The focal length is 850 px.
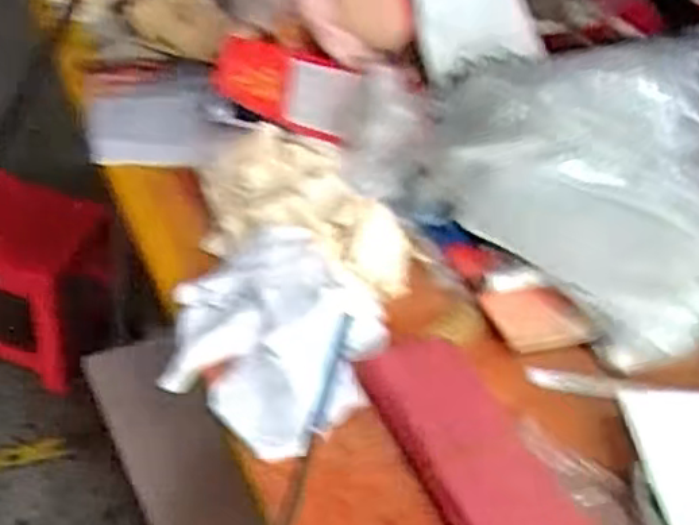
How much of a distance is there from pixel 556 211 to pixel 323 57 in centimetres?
38.3

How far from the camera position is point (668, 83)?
1047 millimetres

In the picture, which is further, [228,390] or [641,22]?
[641,22]

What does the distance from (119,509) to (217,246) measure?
702 mm

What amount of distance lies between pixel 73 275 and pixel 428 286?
80.6 centimetres

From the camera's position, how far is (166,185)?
962mm

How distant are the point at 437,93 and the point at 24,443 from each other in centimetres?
95.0

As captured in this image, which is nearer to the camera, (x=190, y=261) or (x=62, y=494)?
(x=190, y=261)

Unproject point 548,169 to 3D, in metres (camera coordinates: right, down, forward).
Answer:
(0.216, -0.100, 0.982)

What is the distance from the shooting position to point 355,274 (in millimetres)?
879

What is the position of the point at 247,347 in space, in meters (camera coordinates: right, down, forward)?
(-0.099, 0.082, 0.807)

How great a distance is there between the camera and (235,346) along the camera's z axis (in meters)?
0.807

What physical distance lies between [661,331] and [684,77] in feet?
1.087

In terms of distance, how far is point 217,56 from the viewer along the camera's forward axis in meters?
1.156

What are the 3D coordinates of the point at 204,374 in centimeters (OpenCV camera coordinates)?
(-13.9, 10.7, 79.7)

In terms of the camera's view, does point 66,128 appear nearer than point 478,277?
No

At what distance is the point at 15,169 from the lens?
1688 millimetres

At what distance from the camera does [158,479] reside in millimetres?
1276

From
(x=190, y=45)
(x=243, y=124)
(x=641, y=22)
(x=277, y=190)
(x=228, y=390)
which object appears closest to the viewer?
(x=228, y=390)

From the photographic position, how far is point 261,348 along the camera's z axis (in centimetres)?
80.6

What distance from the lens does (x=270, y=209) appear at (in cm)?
89.7

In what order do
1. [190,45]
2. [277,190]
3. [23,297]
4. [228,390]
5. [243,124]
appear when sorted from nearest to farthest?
[228,390] < [277,190] < [243,124] < [190,45] < [23,297]

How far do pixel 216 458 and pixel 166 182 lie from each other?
48.1 cm
